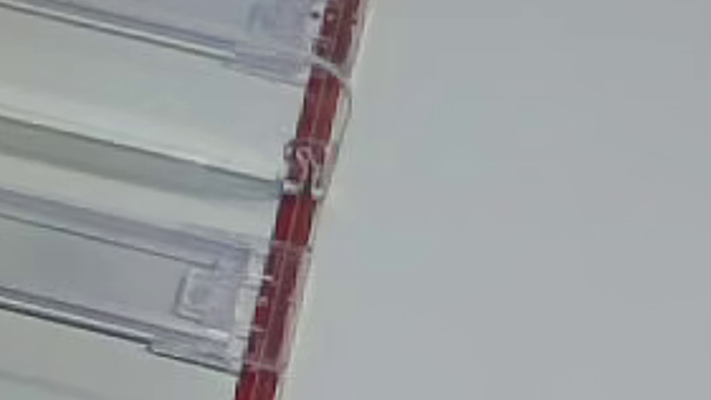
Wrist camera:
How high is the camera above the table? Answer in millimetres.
293 millimetres
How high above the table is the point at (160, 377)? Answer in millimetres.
0 millimetres
